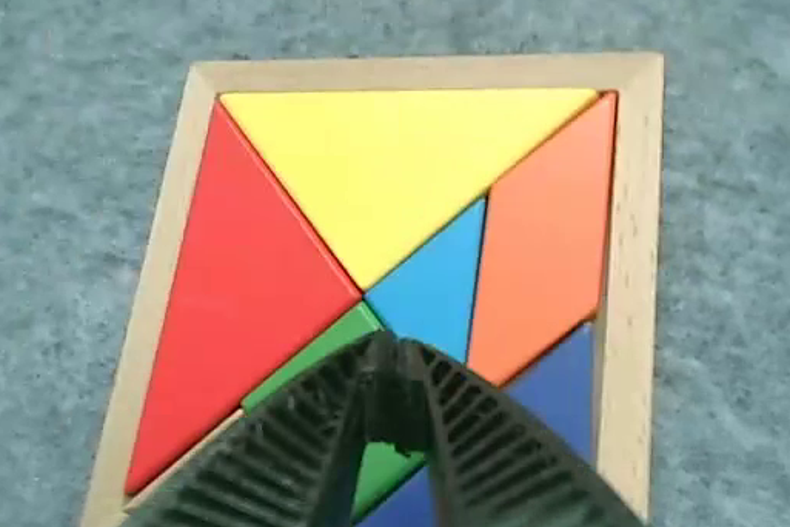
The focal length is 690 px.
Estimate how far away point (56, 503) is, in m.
0.169
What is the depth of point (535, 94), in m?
0.160
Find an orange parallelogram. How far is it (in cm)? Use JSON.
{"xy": [545, 238], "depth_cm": 14.9}
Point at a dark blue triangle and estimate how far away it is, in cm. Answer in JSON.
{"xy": [555, 382], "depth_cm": 13.9}
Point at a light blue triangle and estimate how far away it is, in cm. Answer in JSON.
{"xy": [438, 290], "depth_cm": 15.1}
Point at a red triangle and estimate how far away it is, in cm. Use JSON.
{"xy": [233, 299], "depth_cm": 16.3}
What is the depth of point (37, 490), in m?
0.171
